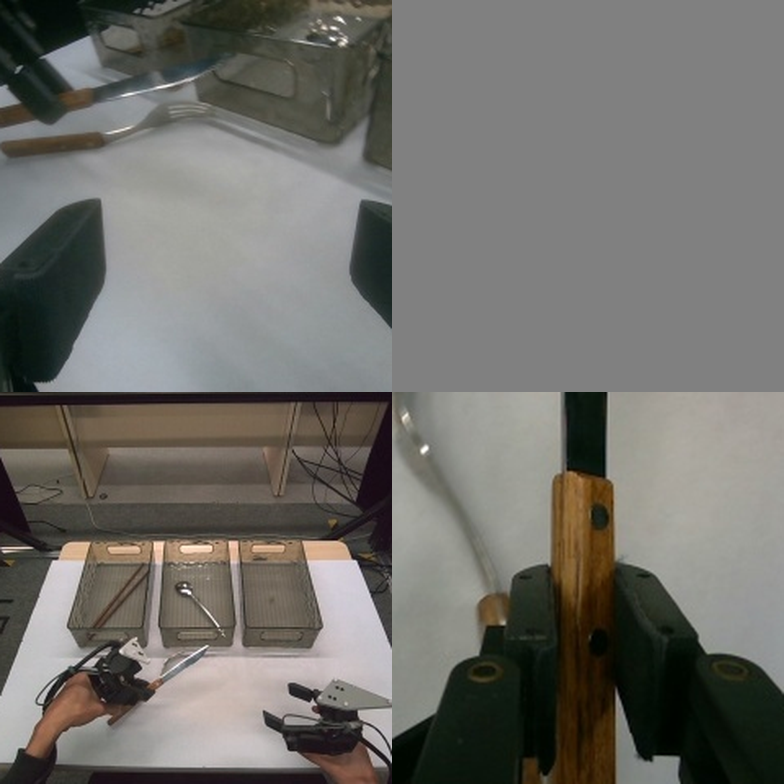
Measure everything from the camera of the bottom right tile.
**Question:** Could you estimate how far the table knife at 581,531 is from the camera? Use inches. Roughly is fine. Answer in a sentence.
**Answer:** The camera is separated from the table knife at 581,531 by 3 inches.

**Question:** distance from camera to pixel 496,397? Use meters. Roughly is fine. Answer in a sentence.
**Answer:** The camera is separated from pixel 496,397 by 0.16 meters.

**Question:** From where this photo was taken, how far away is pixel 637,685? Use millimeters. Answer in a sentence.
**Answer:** The range from the camera to pixel 637,685 is 79 millimeters.

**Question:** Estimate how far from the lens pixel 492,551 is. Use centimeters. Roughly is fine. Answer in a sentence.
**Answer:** The range from the camera to pixel 492,551 is 15 centimeters.

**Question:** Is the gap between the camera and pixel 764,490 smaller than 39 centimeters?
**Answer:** Yes

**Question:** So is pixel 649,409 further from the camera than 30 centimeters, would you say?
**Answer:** No

